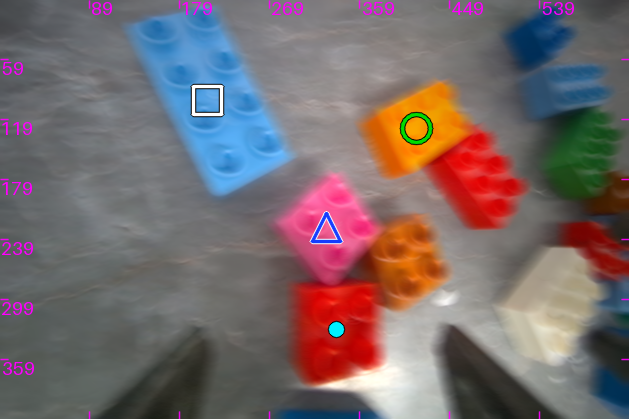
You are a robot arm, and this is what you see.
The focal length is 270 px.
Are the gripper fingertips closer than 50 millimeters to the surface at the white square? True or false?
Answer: false
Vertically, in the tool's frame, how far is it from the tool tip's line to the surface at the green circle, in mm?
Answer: up: 50 millimeters
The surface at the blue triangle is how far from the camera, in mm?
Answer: about 110 millimeters
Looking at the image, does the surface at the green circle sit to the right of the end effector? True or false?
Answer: true
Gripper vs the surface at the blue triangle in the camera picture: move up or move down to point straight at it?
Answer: up
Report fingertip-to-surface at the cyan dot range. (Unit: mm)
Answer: about 10 millimeters
